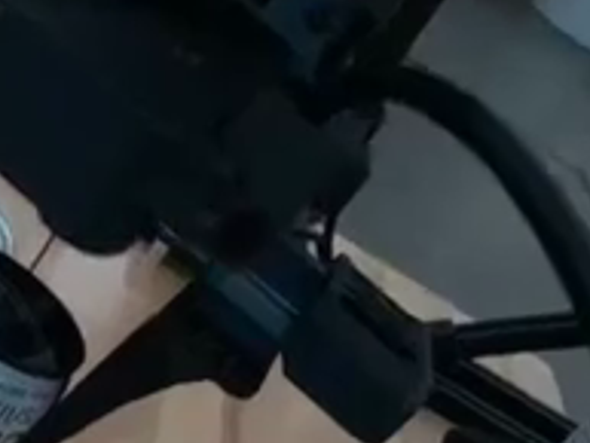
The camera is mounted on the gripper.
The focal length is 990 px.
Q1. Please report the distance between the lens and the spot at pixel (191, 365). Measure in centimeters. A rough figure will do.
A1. 23 centimeters

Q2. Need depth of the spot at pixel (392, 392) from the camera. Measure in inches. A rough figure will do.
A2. 9 inches

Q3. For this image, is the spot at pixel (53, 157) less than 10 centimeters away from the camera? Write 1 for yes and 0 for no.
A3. 0

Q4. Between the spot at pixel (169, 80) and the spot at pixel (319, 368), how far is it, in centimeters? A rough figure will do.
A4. 8 centimeters

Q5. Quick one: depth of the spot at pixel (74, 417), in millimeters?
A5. 249 millimeters

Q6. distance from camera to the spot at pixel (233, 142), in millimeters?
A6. 179 millimeters

